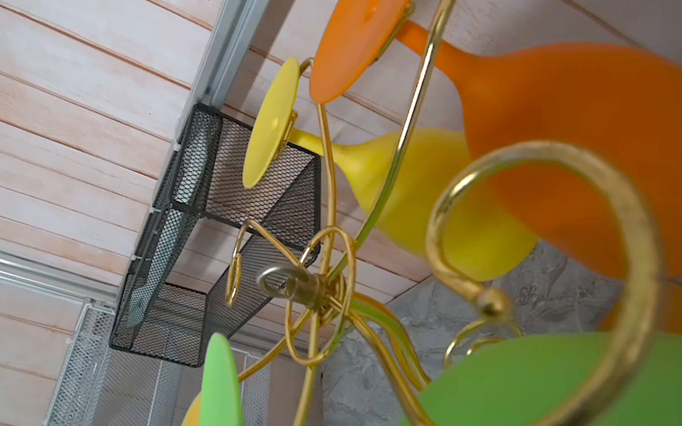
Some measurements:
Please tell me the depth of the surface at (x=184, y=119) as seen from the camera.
Depth: 38.0 centimetres.

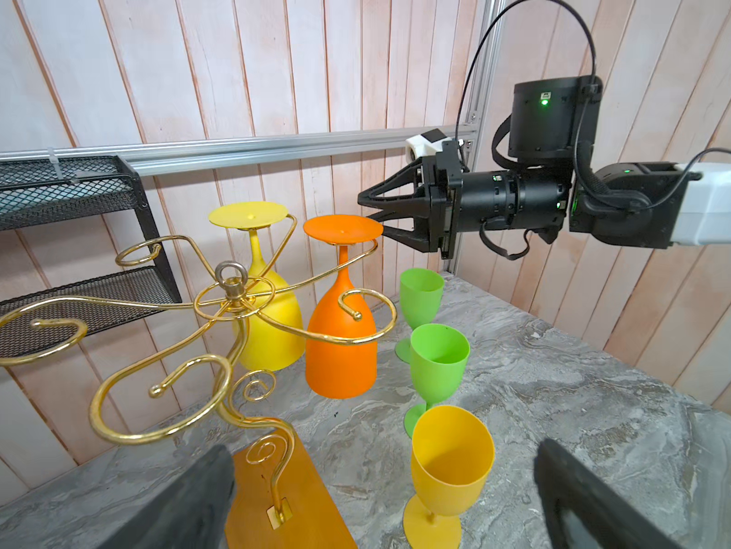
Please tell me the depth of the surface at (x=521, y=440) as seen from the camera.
Depth: 46.9 centimetres.

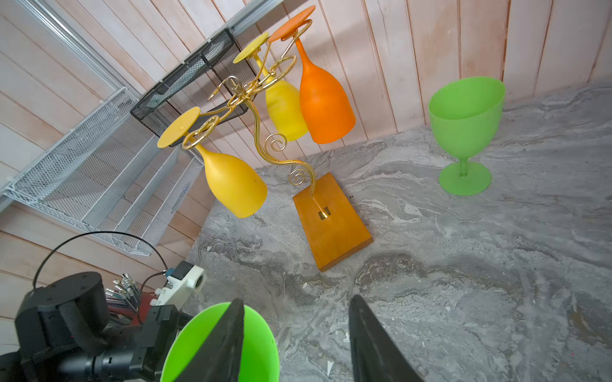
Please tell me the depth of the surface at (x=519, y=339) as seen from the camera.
Depth: 25.7 centimetres.

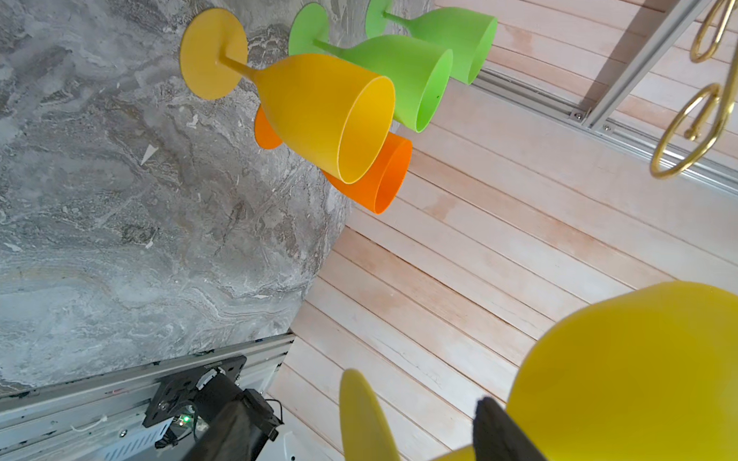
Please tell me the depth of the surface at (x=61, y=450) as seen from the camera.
Depth: 37.5 centimetres.

